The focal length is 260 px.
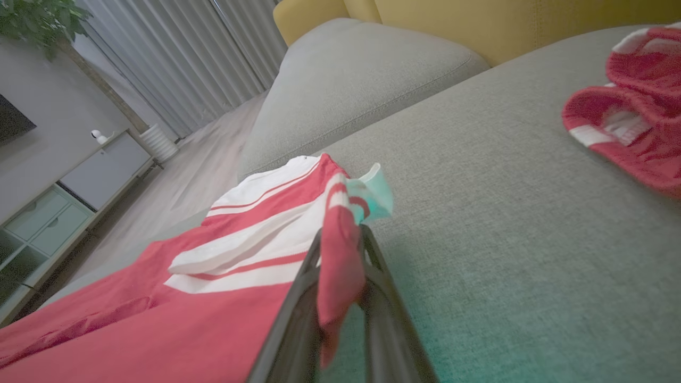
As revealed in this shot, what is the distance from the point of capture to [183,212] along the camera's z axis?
1.529 meters

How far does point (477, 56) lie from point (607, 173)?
1.437ft

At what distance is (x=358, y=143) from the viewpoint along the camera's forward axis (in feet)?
1.006

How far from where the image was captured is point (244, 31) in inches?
114.72

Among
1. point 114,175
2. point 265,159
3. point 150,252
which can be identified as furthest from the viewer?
point 114,175

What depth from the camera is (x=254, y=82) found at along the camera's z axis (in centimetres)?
324.2

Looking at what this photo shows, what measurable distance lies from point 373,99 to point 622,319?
0.463 metres

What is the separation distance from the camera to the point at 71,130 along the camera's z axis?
2.230 meters

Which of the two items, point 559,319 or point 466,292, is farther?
point 466,292

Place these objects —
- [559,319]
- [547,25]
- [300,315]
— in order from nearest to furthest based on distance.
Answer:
[300,315] < [559,319] < [547,25]

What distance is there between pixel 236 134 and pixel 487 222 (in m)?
2.496

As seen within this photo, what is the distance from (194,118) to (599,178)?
4.075 meters

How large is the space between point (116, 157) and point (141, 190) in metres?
0.362

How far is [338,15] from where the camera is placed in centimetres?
217.2

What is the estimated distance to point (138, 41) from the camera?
2840 mm

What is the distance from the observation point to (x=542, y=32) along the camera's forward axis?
1.248 feet

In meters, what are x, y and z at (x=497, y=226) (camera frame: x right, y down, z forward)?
(0.087, 0.008, 0.145)

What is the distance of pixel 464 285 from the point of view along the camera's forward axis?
0.428ft

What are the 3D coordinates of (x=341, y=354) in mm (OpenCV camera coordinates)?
(0, 72, 133)

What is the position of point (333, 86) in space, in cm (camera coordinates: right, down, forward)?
(-1.7, -27.5, 57.1)

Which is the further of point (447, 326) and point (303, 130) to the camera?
point (303, 130)

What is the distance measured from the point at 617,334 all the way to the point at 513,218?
0.219 ft

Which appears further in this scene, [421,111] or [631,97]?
[421,111]
